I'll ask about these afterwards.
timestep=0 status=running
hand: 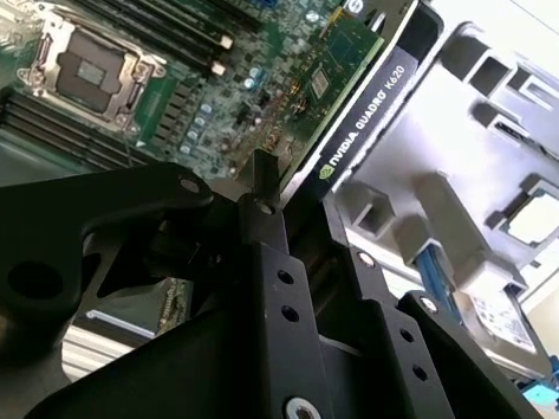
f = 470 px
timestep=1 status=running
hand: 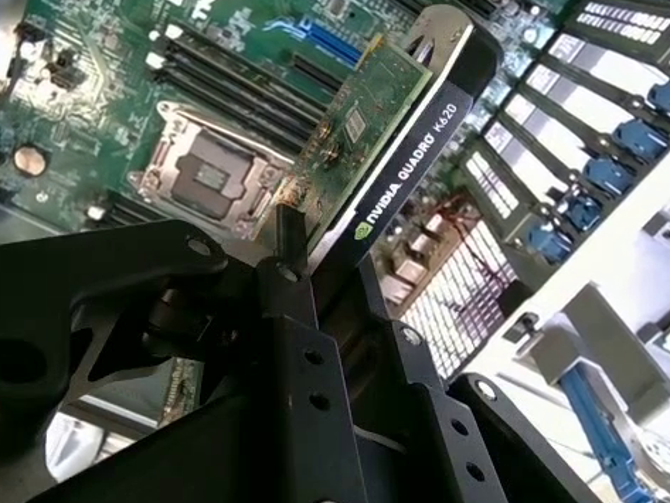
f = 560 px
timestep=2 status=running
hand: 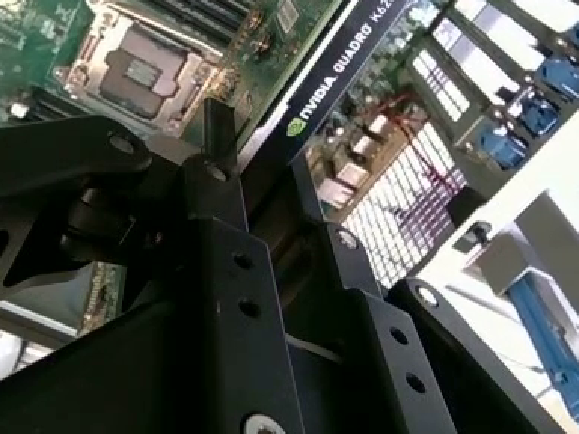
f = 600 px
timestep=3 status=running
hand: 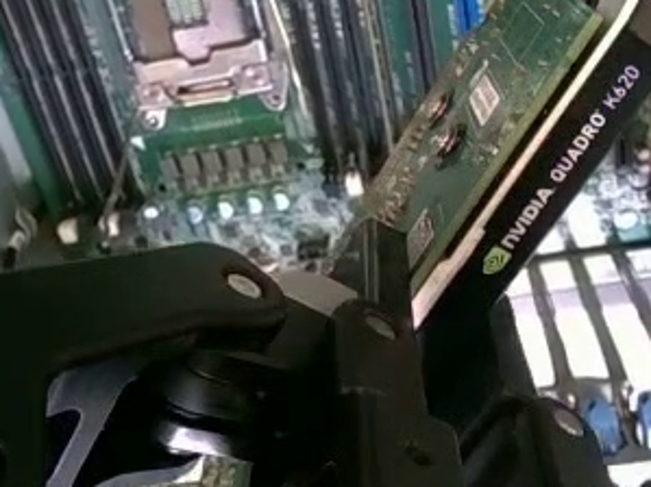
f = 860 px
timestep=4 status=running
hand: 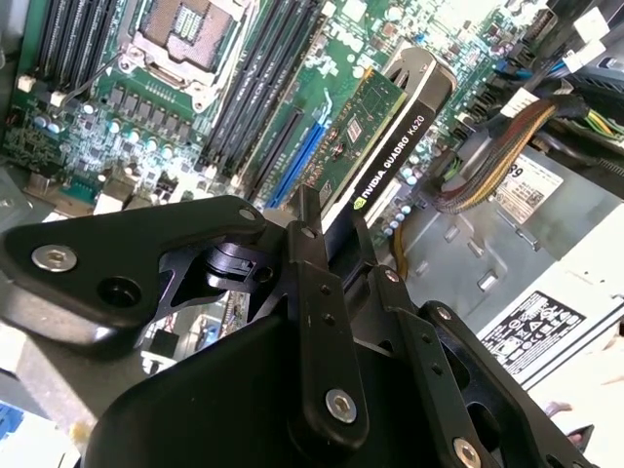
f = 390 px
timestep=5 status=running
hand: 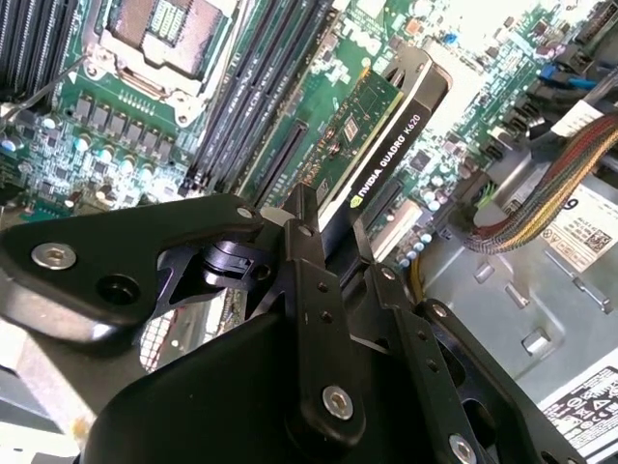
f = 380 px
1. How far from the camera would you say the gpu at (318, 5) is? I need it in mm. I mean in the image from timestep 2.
124 mm
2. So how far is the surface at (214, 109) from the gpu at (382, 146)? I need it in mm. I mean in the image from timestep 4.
195 mm
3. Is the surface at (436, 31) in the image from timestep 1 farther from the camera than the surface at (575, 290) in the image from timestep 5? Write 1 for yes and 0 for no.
0
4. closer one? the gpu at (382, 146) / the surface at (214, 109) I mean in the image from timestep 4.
the gpu at (382, 146)
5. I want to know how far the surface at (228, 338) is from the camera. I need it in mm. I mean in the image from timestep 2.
75 mm
